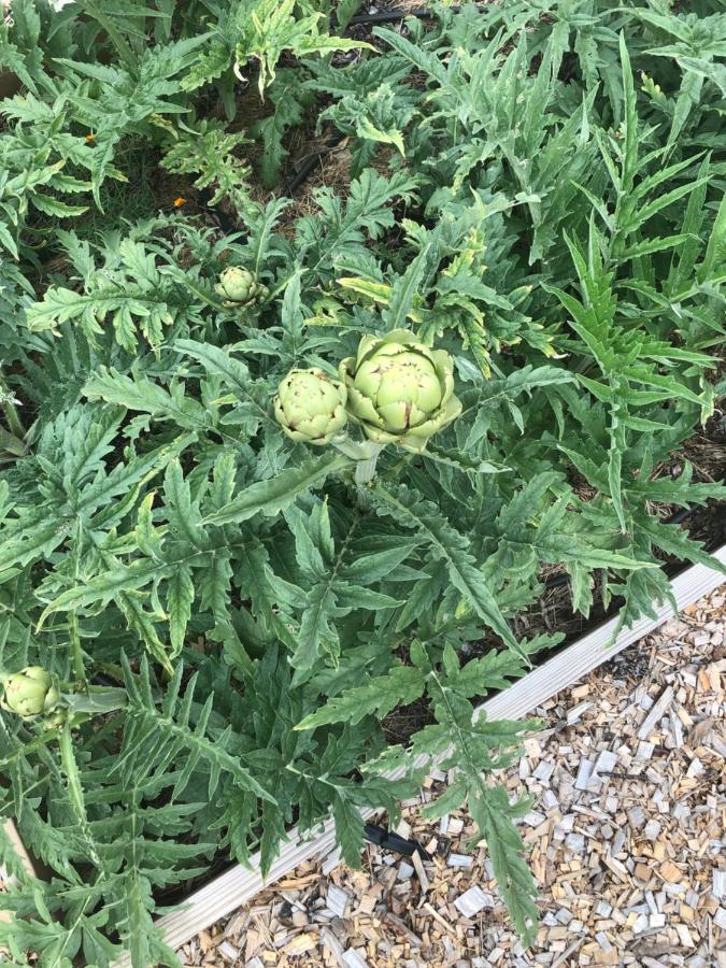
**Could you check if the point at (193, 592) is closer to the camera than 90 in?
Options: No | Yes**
Yes

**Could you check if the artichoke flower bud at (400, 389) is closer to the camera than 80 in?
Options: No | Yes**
Yes

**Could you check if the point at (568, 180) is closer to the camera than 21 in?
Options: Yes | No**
No

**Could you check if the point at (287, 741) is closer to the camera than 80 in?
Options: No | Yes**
Yes

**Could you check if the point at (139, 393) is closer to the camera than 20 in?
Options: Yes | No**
No

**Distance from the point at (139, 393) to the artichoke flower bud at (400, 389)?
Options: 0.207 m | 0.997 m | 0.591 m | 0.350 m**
0.350 m

